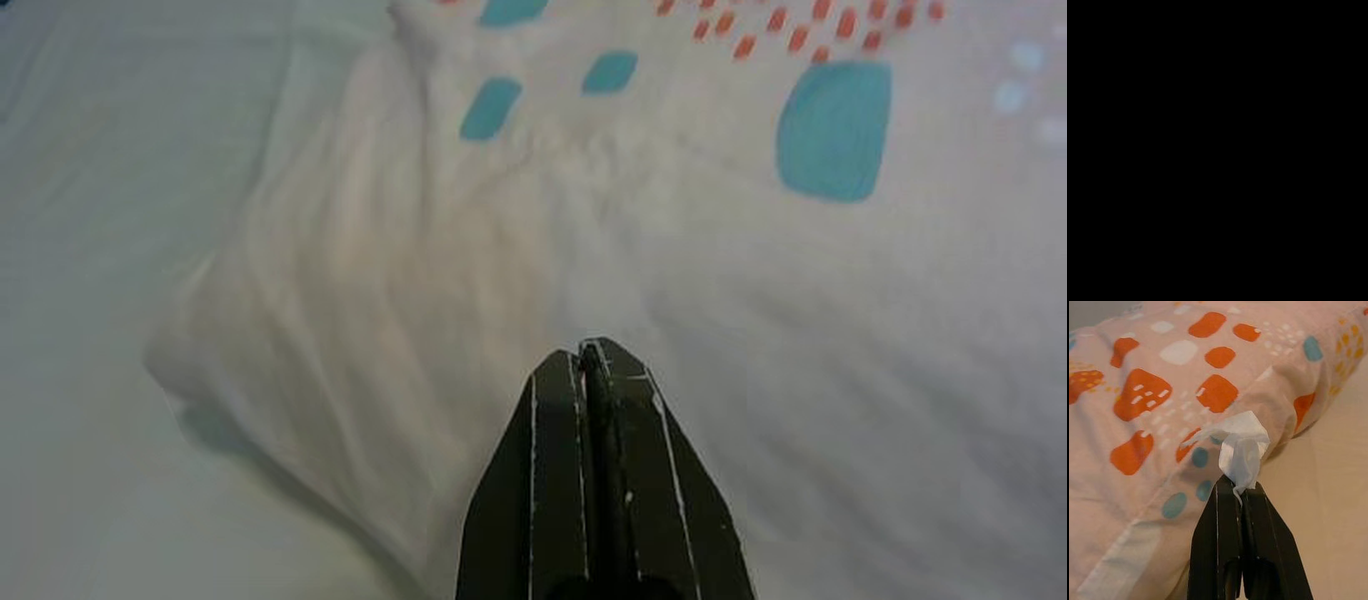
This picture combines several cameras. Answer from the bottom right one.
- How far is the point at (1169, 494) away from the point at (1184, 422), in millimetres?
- Around 48 millimetres.
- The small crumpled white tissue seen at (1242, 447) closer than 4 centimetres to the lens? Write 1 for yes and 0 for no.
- 0
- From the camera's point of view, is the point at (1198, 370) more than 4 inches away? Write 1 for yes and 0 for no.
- 1
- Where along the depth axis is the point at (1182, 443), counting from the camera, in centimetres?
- Around 15.7 centimetres.
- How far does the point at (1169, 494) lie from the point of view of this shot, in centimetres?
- Around 14.5 centimetres.
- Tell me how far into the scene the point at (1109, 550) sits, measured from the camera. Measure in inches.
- Around 5.0 inches.
